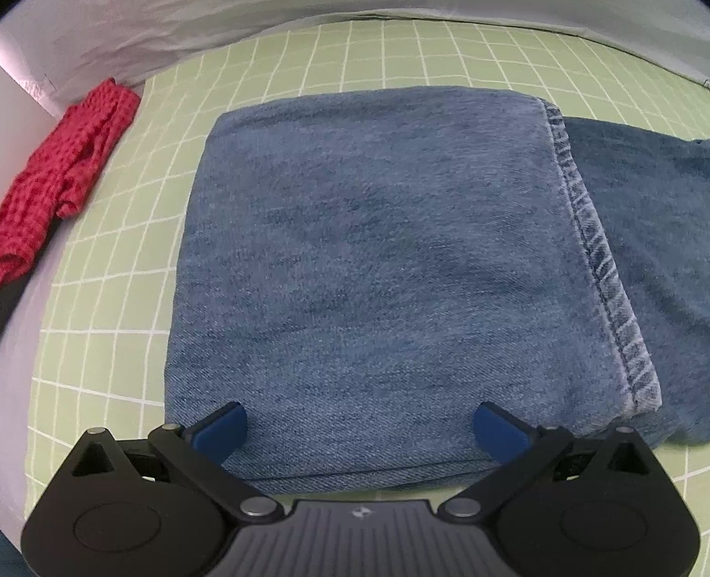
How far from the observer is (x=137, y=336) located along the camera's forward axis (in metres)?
0.20

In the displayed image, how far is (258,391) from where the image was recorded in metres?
0.15

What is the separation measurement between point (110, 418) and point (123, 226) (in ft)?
0.53

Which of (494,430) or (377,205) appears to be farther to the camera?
(377,205)

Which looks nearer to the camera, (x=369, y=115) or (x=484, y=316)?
(x=484, y=316)

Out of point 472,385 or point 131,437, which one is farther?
point 131,437

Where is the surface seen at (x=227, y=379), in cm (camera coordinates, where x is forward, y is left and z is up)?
(15.8, 6.2, -4.3)

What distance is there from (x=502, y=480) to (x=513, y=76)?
1.112ft

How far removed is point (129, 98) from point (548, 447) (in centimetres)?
51.9

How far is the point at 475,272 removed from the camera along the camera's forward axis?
16.4 cm

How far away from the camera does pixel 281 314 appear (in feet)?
0.56

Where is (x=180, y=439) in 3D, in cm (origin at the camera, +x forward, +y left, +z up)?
(8.1, 4.8, -4.0)

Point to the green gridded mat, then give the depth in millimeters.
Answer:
(106, 283), 231 millimeters

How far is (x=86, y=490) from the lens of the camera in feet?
0.16

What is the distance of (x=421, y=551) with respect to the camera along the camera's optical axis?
0.04m

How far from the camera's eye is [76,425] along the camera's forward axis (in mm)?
187

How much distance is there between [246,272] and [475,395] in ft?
0.42

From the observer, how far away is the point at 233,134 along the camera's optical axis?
225mm

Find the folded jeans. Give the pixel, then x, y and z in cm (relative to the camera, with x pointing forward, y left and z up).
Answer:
(375,266), at (17.4, -1.0, 1.1)
